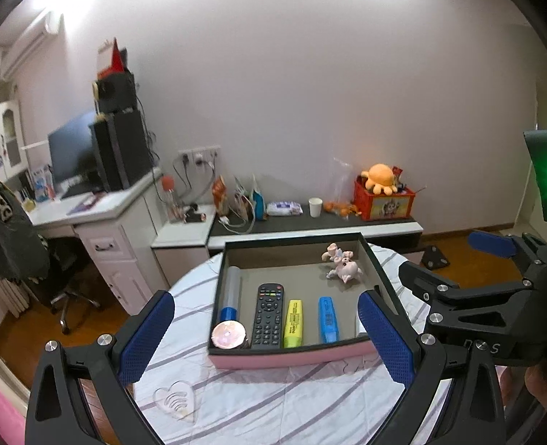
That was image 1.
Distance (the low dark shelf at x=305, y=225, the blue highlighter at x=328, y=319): 0.842 m.
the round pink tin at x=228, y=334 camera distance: 0.256 m.
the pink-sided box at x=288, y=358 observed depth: 0.246 m.
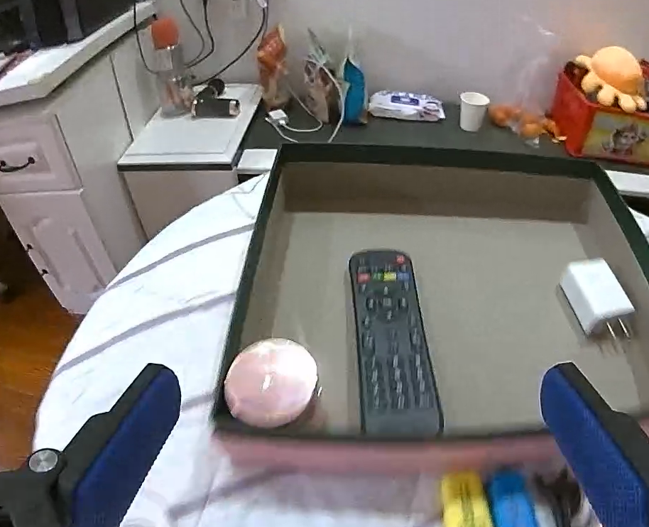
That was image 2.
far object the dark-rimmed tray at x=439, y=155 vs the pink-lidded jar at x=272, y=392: The dark-rimmed tray.
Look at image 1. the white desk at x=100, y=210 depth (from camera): 0.709 m.
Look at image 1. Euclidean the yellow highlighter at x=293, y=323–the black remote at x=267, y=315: 0.043 m.
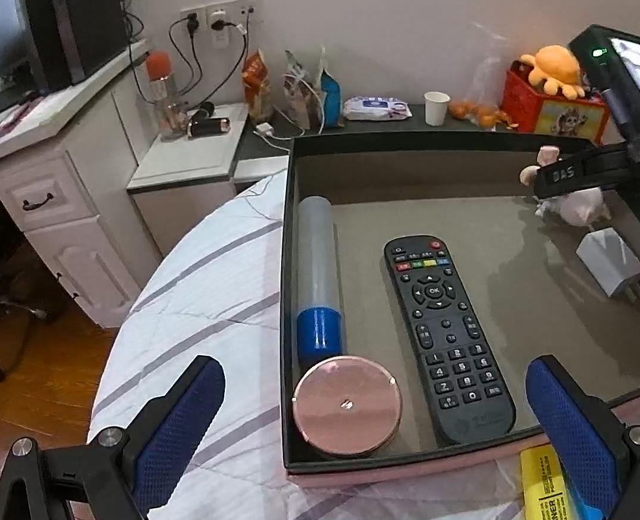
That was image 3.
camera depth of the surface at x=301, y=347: 0.191 m.
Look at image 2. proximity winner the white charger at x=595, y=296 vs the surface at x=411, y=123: The white charger at x=595, y=296.
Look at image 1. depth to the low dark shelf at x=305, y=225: 1.136 m.
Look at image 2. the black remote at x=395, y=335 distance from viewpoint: 0.259 m.
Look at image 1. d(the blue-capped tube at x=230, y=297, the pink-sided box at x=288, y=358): 0.144 m.
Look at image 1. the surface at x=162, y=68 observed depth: 0.879 m.
